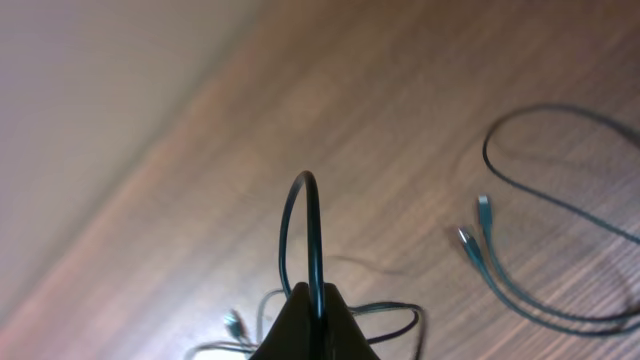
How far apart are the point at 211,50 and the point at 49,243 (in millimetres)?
423

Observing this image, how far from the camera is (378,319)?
0.354 meters

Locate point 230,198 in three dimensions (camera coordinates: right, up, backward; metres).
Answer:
(-0.121, -0.027, -0.455)

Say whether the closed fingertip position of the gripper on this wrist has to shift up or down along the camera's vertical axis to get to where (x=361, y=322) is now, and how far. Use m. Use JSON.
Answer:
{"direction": "down", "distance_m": 0.125}

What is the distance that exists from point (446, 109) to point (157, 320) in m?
0.478

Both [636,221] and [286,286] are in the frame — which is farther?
[286,286]

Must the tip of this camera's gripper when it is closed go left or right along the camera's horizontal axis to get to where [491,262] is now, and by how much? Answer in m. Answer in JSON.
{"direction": "right", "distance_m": 0.177}

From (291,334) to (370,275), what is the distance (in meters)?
0.319

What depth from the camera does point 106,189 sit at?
21.32 inches

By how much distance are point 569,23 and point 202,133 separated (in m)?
0.481

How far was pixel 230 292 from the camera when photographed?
1.398ft

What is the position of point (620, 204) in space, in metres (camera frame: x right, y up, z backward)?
(0.282, -0.023, -0.297)

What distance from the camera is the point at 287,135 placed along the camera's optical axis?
44.2 cm

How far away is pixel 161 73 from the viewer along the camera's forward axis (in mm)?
471

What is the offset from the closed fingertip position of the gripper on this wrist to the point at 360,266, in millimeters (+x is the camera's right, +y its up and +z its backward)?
(51, -65, -277)

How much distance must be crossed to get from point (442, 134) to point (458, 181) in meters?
0.057

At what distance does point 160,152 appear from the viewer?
0.522 m

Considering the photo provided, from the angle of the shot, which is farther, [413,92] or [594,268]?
[413,92]

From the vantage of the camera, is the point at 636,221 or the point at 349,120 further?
the point at 349,120

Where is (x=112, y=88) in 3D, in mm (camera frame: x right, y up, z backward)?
(-279, 124, -439)

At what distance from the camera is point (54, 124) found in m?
0.420

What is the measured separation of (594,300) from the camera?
29.1cm

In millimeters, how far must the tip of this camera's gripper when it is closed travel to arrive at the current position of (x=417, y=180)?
298

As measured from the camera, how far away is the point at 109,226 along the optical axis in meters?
0.530

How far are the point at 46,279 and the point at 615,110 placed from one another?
0.839 meters

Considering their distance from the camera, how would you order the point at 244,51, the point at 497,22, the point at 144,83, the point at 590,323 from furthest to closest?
the point at 244,51 → the point at 144,83 → the point at 497,22 → the point at 590,323

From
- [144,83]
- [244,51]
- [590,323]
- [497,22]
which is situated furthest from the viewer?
[244,51]
